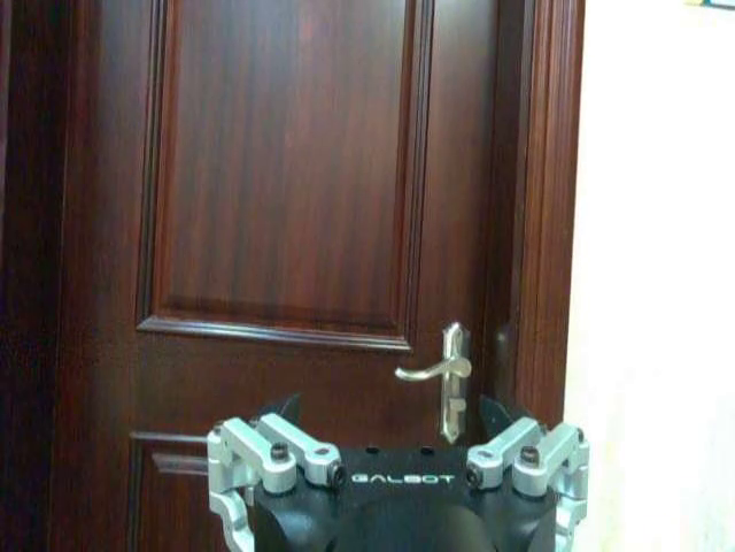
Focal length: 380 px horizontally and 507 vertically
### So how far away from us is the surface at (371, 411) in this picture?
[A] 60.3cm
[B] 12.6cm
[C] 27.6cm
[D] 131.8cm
[A]

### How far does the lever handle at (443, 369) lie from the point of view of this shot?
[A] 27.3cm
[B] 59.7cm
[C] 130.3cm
[B]

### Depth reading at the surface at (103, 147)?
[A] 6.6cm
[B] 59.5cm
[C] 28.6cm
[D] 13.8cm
[B]

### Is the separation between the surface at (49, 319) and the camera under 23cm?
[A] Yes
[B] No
[B]

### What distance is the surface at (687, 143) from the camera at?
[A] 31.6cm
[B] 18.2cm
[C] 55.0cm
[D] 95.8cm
[C]

